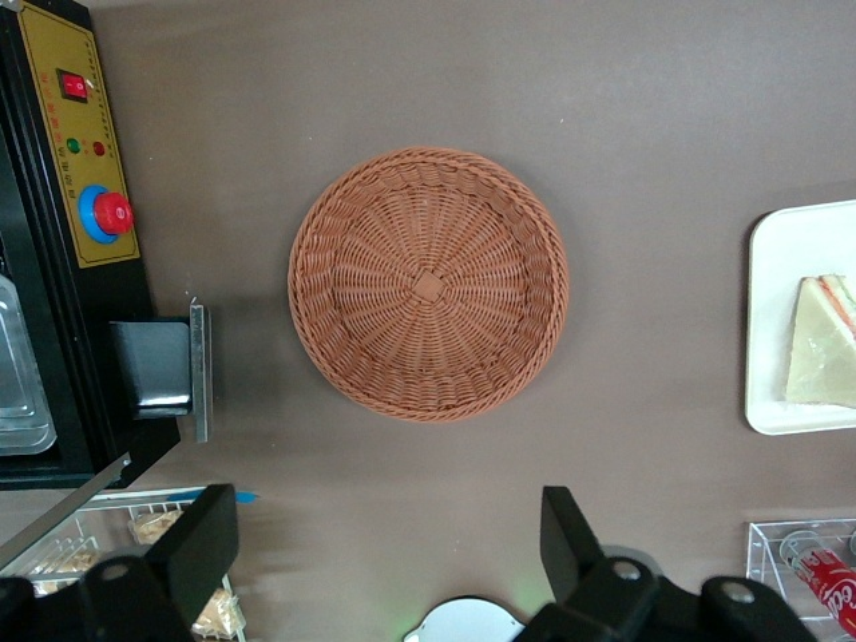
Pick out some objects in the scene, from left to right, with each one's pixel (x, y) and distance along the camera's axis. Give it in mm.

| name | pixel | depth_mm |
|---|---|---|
| clear plastic container | [27, 427] | 534 |
| black machine | [74, 289] | 484 |
| packaged bread | [84, 558] | 706 |
| packaged bread | [147, 528] | 696 |
| packaged bread | [221, 618] | 699 |
| round wicker basket | [425, 284] | 578 |
| clear plastic bin | [764, 563] | 670 |
| white rectangular plate | [789, 245] | 557 |
| red soda bottle | [832, 582] | 571 |

